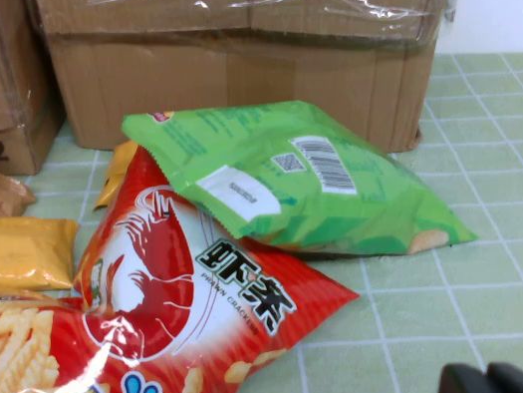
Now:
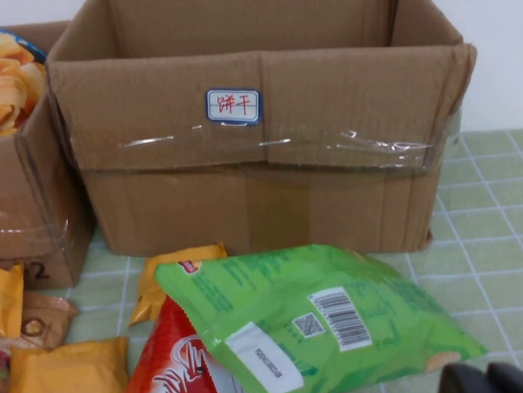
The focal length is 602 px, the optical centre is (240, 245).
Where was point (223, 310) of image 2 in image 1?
[195, 154]
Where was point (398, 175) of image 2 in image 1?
[391, 53]
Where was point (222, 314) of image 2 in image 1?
[194, 158]
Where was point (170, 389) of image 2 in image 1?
[133, 229]
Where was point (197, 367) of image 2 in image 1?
[164, 212]
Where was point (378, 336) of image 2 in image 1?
[363, 189]
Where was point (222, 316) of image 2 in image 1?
[194, 159]
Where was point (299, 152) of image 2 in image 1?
[285, 16]
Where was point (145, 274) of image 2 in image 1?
[113, 161]
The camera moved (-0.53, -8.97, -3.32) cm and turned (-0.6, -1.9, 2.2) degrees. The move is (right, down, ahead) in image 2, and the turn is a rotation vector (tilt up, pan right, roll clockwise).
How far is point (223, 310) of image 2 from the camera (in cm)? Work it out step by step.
In image 1: (195, 154)
Lens distortion: small
Corrected for the turn = (195, 154) rotated by (0.6, 1.9, -2.2) degrees = (211, 149)
Disparity in y = 149 - 310 = -161 px
Pixels from centre = 149 - 245 = -96 px
Depth = (focal length * move down - pixels from centre * move ahead) / disparity = (602 * (-8.97) - (-96) * (-3.32)) / (-161) = (-5399.94 - 318.72) / (-161) = -5718.66 / (-161) = 35.5 cm
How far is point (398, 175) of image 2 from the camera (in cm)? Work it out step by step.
In image 1: (391, 53)
Lens distortion: small
Corrected for the turn = (391, 53) rotated by (0.6, 1.9, -2.2) degrees = (405, 38)
Disparity in y = 38 - 175 = -137 px
Pixels from centre = 38 - 245 = -207 px
Depth = (focal length * move down - pixels from centre * move ahead) / disparity = (602 * (-8.97) - (-207) * (-3.32)) / (-137) = (-5399.94 - 687.24) / (-137) = -6087.18 / (-137) = 44.4 cm
